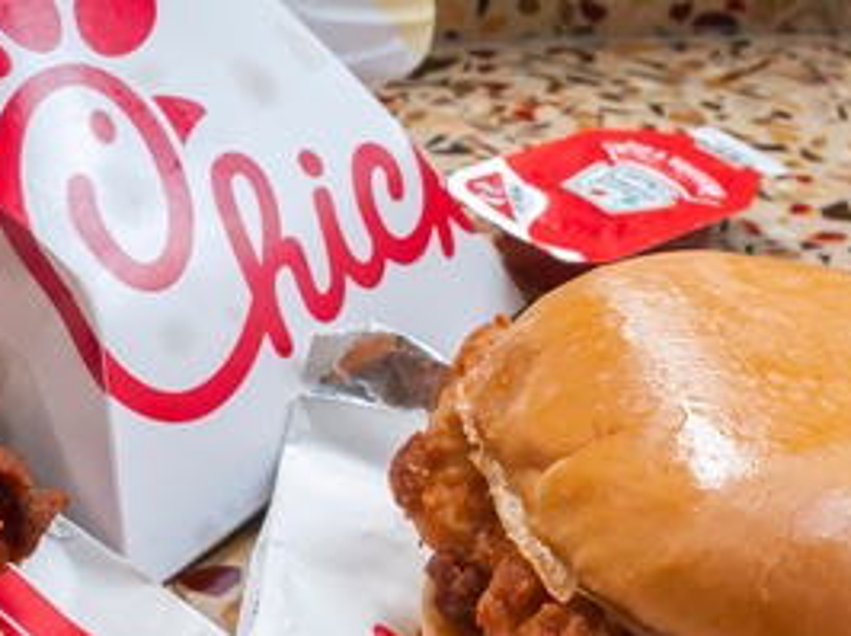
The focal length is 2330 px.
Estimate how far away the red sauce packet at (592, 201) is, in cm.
56.3
